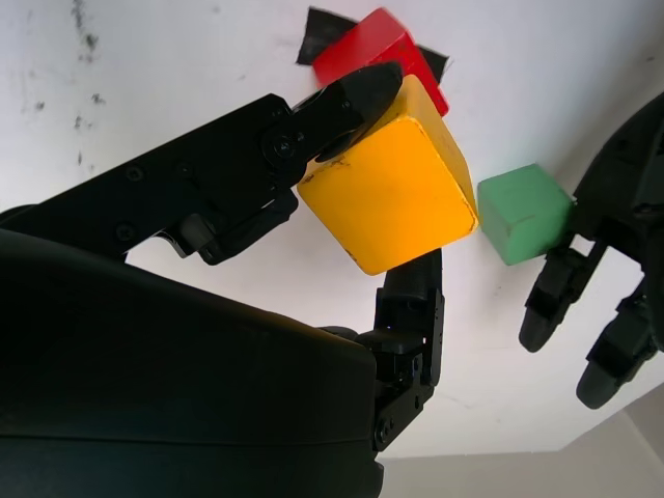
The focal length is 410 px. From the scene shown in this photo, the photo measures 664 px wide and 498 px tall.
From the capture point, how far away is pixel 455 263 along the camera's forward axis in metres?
0.364

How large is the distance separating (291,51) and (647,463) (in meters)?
1.152

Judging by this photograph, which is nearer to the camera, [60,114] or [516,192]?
[60,114]

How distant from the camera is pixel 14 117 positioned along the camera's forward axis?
0.222 m

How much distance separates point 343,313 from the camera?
1.284 ft

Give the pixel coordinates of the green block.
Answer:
(523, 212)

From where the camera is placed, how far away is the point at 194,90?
0.745 ft

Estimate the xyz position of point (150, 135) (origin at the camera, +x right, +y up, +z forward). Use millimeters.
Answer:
(-113, 68, 241)

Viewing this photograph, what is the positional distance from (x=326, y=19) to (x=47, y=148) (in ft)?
0.582

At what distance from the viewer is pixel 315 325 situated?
1.312 ft

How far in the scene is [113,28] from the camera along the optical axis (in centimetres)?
20.0

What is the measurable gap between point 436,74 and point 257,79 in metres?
0.105

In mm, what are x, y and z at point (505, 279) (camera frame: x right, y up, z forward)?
(159, -29, 392)

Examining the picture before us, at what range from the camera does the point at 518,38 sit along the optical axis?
0.234 meters

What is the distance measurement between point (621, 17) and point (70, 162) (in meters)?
0.337

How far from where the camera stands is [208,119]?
240 mm

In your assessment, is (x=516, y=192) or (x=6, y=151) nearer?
(x=6, y=151)

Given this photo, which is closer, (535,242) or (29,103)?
(29,103)
